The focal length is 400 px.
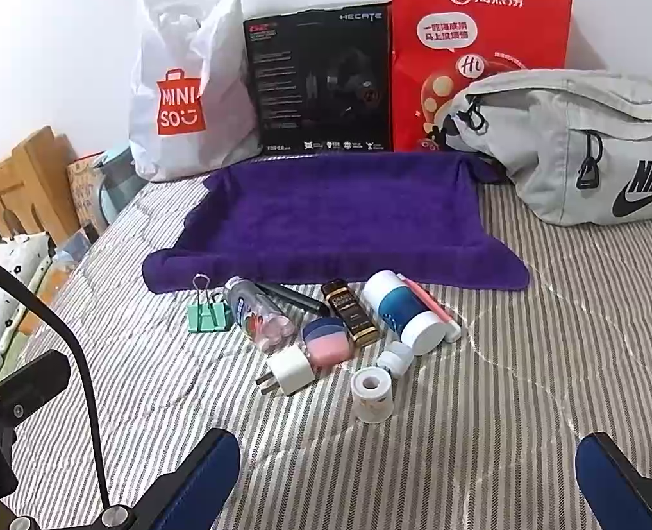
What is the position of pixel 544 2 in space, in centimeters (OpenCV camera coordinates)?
(24.3, -34.3, 35.9)

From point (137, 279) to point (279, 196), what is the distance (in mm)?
216

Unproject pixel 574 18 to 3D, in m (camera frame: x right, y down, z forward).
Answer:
(0.336, -0.391, 0.422)

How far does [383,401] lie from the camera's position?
0.838 ft

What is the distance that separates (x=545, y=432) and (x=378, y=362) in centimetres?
13.8

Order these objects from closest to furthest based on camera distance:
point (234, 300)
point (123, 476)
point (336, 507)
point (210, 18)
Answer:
1. point (336, 507)
2. point (123, 476)
3. point (234, 300)
4. point (210, 18)

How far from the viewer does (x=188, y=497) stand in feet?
0.25

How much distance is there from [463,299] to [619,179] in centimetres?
23.9

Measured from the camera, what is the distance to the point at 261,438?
27.7 centimetres

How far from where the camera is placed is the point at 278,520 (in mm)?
227

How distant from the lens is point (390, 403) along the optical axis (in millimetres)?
265

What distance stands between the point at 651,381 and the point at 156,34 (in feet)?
2.44

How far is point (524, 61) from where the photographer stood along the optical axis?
1.358 ft

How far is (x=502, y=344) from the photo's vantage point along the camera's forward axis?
301 millimetres

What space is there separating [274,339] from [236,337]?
0.04 metres

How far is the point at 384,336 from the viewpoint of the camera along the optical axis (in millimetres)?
331

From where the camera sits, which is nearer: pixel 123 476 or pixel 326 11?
pixel 123 476

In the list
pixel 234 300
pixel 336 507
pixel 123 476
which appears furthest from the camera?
pixel 234 300

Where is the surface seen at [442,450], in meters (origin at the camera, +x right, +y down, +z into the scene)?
(0.078, 0.129, 0.244)

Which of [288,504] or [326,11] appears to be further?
[326,11]

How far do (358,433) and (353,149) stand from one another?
1.455 ft

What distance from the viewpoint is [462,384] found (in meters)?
0.28

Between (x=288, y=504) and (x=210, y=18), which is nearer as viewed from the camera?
(x=288, y=504)
